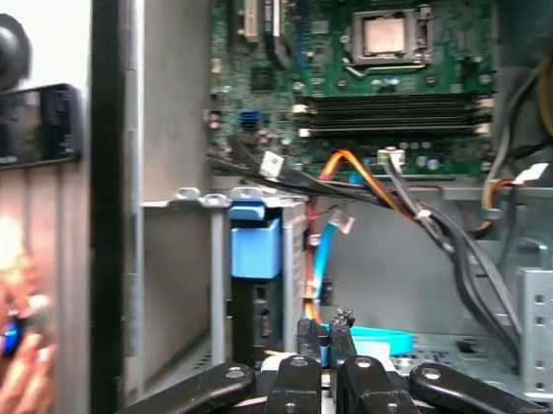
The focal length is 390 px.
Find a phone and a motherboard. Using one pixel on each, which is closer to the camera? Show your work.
Phone: pixel (33, 125), depth ≈ 39.2 cm
Motherboard: pixel (355, 48), depth ≈ 33.4 cm
Compare the depths: 33.4 < 39.2
Answer: motherboard
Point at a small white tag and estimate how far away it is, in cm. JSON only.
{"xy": [273, 162], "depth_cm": 27.5}
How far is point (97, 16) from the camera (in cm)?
20.2
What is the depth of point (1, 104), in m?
0.40
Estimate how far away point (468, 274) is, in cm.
23.3
